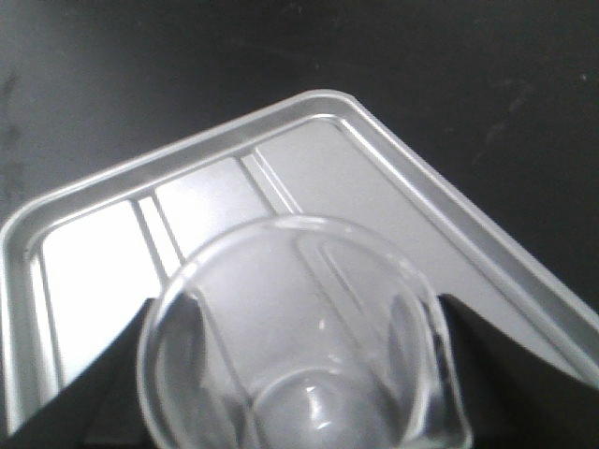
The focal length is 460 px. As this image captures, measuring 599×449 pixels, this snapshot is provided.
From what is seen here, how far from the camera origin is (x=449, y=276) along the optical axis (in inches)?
5.82

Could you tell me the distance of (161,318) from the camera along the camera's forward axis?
0.315 feet

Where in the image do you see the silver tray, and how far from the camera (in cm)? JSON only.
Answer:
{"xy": [375, 178], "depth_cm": 18.1}

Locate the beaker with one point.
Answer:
(299, 346)

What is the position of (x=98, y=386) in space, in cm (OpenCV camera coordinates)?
(-3.4, 3.0, 7.9)

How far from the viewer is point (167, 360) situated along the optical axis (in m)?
0.091

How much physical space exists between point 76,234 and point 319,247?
9.4 cm

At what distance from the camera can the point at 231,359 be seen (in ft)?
0.532

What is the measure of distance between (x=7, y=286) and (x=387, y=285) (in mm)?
135

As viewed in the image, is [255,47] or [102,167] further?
[255,47]

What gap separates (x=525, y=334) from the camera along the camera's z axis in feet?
0.440

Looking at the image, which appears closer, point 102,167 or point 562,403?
point 562,403

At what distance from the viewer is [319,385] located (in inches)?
5.17

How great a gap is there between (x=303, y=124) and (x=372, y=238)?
6.9 centimetres

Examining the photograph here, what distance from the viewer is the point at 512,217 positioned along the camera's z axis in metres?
0.161

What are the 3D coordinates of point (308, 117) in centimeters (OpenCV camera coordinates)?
(0.4, -4.2, 21.1)

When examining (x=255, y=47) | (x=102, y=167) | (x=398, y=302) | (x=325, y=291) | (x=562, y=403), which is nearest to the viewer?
(x=562, y=403)

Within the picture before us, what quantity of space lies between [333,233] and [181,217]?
59 millimetres

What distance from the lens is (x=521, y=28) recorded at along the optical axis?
0.800 feet
